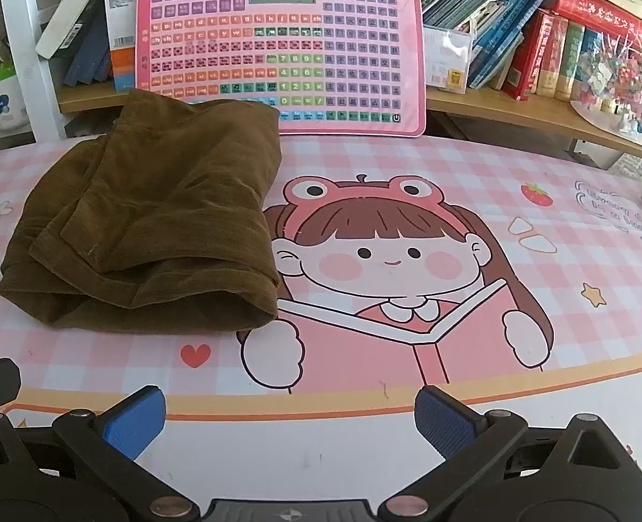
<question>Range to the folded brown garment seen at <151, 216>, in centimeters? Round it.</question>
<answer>21 centimetres</answer>
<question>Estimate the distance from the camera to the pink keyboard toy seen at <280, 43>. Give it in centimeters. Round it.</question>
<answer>38 centimetres</answer>
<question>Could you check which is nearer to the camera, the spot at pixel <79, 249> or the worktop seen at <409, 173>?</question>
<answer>the spot at pixel <79, 249></answer>
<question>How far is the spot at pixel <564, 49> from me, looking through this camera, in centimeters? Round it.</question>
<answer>49 centimetres</answer>
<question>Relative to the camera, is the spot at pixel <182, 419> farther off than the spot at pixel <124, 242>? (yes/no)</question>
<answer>no</answer>
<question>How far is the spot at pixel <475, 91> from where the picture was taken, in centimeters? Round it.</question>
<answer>48 centimetres</answer>
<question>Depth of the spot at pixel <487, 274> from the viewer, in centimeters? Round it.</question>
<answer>27 centimetres</answer>
